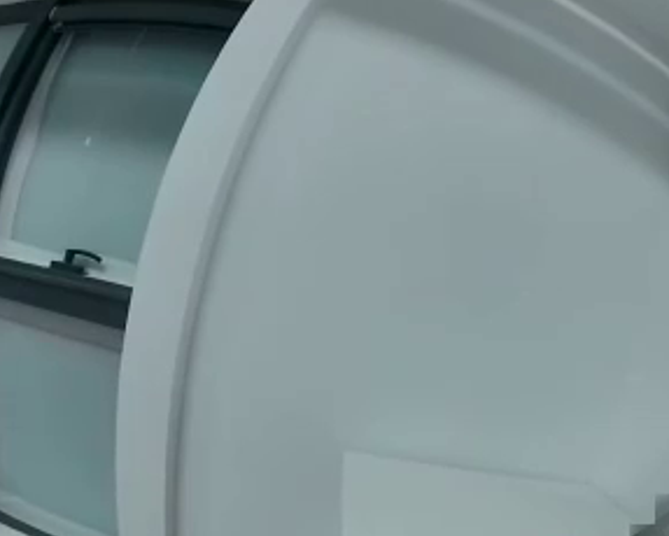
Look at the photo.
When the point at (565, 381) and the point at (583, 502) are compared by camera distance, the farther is the point at (565, 381).
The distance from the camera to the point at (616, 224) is 65.6 cm.
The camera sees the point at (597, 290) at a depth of 63.9 cm.
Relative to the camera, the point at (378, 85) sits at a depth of 72.8 cm.
